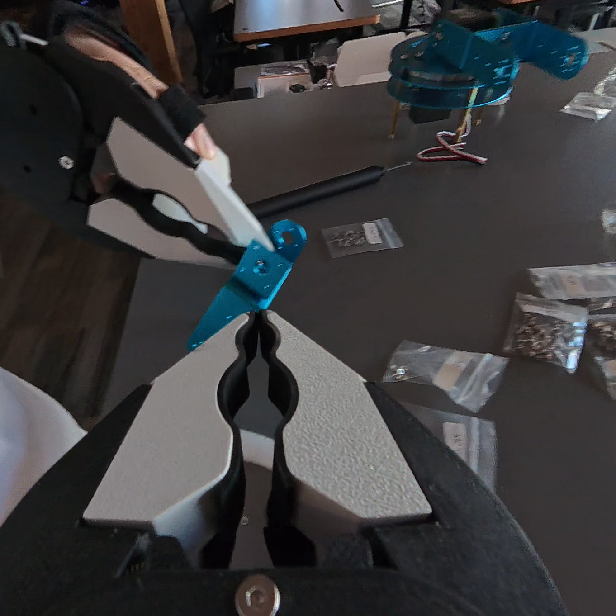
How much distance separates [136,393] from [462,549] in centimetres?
7.6

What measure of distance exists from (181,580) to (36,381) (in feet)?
6.131

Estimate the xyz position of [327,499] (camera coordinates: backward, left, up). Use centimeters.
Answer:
(-6.5, -0.3, -3.6)

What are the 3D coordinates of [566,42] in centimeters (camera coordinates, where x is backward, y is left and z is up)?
(-33.0, -19.1, 19.7)

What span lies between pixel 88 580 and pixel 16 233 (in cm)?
291.2

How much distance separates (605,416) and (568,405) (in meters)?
0.018

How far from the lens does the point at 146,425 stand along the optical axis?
0.077 metres

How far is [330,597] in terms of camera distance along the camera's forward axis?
47 mm

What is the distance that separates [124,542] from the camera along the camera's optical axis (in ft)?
0.174

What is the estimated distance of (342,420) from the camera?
84 mm

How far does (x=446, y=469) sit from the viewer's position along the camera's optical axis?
7.4cm

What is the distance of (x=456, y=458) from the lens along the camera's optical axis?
0.252 ft

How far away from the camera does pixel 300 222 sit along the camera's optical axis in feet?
1.155

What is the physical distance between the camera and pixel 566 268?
299mm

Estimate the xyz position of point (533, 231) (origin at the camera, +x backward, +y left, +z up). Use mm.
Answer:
(-335, -180, 58)

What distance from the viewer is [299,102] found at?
1.766 ft

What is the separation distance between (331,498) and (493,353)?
218 mm
